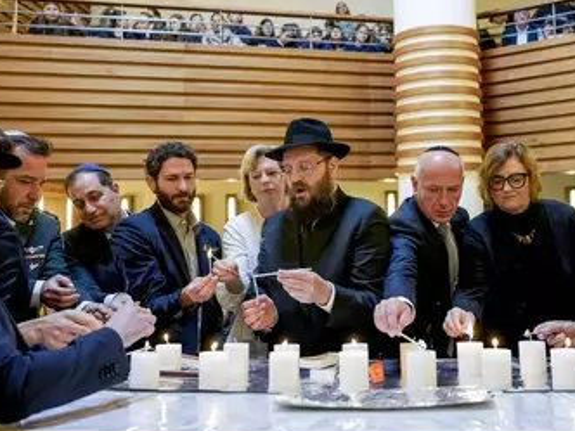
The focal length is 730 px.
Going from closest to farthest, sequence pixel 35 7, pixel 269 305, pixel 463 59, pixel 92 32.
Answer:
pixel 269 305
pixel 463 59
pixel 92 32
pixel 35 7

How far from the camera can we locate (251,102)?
980 cm

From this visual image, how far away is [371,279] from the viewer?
8.98 feet

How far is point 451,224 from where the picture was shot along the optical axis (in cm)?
314

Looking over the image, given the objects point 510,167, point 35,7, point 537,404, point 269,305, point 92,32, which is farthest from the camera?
point 35,7

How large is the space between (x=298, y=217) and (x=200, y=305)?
72 cm

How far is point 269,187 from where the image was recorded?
364 cm

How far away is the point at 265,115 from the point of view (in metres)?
9.81

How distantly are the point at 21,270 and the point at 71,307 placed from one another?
47 centimetres

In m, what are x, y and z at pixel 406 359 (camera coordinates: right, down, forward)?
(0.31, 0.37, 1.89)

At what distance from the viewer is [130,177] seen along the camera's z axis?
9.45 meters

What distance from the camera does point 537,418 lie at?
1.45 metres

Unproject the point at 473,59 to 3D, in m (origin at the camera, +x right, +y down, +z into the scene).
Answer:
(2.20, -1.84, 8.47)

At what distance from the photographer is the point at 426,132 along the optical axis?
8.34 metres

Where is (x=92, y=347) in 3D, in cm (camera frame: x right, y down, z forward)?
(-40, 27, 157)

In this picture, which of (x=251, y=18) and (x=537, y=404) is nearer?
(x=537, y=404)

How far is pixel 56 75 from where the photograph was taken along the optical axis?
31.1 ft

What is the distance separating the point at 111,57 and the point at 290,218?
735 centimetres

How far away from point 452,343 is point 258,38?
7.68 meters

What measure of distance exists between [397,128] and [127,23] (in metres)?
4.21

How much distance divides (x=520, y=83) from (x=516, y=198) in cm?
681

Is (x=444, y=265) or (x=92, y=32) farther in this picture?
(x=92, y=32)

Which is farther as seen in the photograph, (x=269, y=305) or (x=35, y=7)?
(x=35, y=7)
